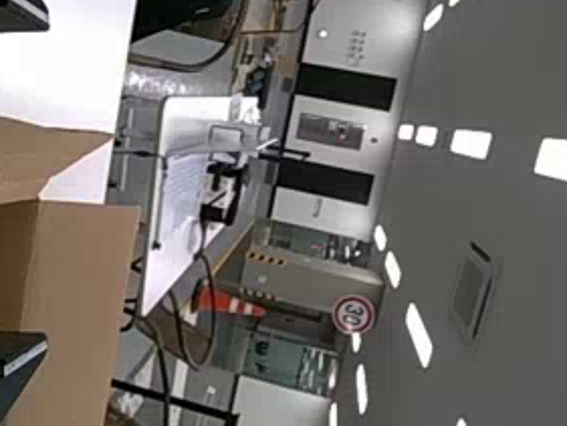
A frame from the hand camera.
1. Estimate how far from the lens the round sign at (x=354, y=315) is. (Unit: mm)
4908 mm
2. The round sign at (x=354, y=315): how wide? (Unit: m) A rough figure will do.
0.45 m
